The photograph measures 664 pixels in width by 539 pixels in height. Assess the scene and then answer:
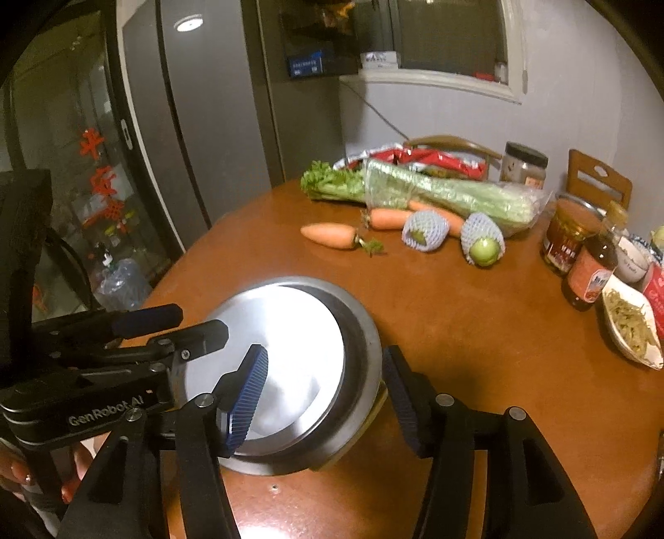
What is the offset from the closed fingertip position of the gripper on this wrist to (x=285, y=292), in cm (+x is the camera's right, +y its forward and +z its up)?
(-2.8, 3.3, 3.1)

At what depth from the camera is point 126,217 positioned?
1241 millimetres

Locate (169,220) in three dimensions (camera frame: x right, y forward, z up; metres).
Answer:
(-1.024, 1.392, 0.406)

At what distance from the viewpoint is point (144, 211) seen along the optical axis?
135.1cm

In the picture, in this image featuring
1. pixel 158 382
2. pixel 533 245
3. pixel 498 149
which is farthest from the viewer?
pixel 498 149

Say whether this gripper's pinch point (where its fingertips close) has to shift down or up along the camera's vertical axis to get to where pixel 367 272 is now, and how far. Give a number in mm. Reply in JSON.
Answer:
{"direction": "up", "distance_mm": 51}

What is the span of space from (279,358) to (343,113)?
1.40 metres

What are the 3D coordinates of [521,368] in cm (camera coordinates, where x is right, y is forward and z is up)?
(19.6, 19.4, -8.6)

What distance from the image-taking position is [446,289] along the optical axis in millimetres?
283

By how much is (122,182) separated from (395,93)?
1.65m

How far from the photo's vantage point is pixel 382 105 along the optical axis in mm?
1058

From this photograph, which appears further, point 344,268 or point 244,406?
point 344,268

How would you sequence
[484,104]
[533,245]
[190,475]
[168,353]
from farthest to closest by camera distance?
1. [484,104]
2. [533,245]
3. [168,353]
4. [190,475]

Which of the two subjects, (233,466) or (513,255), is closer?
(233,466)

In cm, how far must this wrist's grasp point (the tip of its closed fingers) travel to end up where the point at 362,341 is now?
2.8

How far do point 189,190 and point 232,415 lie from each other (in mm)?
1324

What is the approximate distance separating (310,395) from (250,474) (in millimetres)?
61

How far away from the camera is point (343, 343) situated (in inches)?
5.24

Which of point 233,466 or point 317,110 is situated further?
point 317,110

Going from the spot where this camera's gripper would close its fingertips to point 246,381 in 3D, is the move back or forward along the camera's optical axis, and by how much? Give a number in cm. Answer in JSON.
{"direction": "back", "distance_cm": 4.1}

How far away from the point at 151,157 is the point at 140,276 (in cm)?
68.2

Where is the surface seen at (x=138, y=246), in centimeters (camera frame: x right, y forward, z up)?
(-128.0, 137.9, 25.5)

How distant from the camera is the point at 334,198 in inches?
17.14

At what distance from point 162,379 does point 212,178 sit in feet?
3.64

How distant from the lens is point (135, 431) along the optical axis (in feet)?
0.17

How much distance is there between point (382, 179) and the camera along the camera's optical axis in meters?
0.37

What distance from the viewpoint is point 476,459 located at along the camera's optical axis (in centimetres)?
14.5
